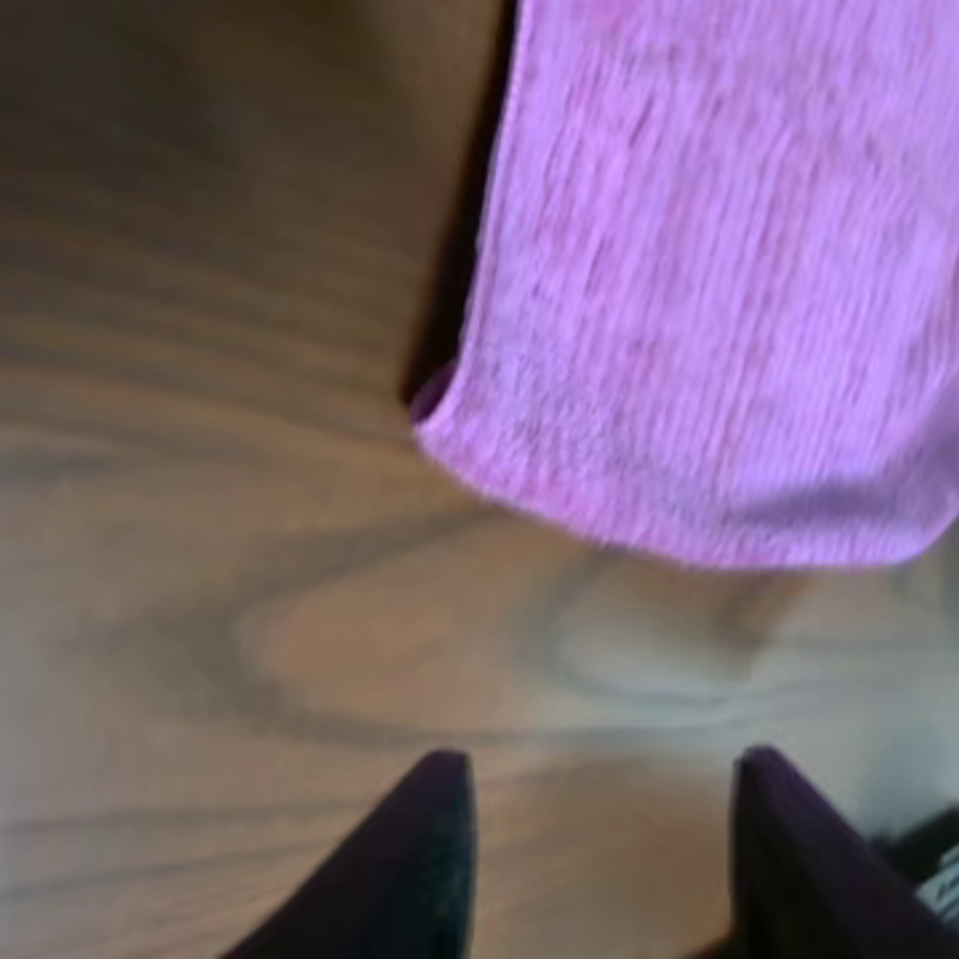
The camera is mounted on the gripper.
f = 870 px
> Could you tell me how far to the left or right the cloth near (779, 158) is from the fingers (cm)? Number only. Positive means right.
+5.8
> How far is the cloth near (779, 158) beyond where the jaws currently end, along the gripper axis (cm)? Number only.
21.0
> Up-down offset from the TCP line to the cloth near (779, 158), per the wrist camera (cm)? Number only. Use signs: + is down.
-4.5
